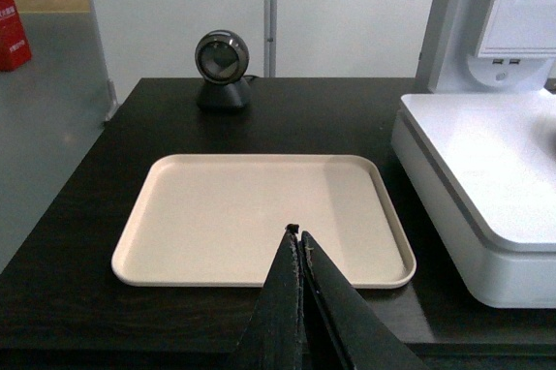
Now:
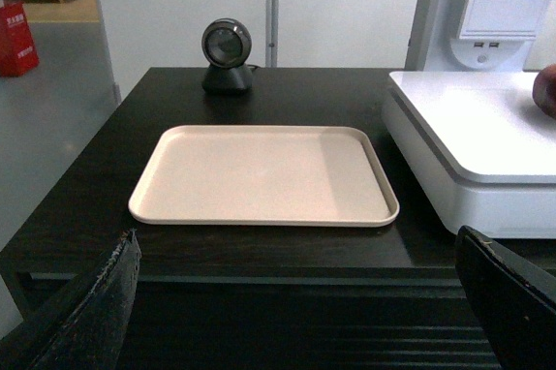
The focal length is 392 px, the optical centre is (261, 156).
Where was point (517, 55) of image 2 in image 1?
[540, 72]
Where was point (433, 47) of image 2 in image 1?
[448, 64]
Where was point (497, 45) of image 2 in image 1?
[518, 61]
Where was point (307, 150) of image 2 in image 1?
[311, 185]
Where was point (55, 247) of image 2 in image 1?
[28, 316]
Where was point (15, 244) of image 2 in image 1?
out of view
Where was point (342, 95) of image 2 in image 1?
[347, 112]
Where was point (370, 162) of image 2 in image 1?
[380, 200]
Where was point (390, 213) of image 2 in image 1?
[406, 271]
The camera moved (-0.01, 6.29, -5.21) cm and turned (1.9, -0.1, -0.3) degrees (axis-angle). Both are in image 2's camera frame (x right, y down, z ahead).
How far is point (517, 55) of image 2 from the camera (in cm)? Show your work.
In image 1: (540, 72)
Lens distortion: small
Without the rotation = (540, 72) rotated by (-1.9, 0.1, 0.3) degrees = (540, 87)
Shift in y = 87 - 55 = 32 px
Pixels from centre = 87 - 156 = -69 px
Depth = (focal length * move down - pixels from centre * move ahead) / shift = (392 * 6.29 - (-69) * (-5.21)) / 32 = (2465.68 - 359.49) / 32 = 2106.19 / 32 = 65.8 cm
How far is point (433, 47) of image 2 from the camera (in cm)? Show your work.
In image 1: (448, 64)
Lens distortion: small
Without the rotation = (448, 64) rotated by (-1.9, 0.1, 0.3) degrees = (448, 79)
Shift in y = 79 - 47 = 32 px
Pixels from centre = 79 - 156 = -77 px
Depth = (focal length * move down - pixels from centre * move ahead) / shift = (392 * 6.29 - (-77) * (-5.21)) / 32 = (2465.68 - 401.17) / 32 = 2064.51 / 32 = 64.5 cm
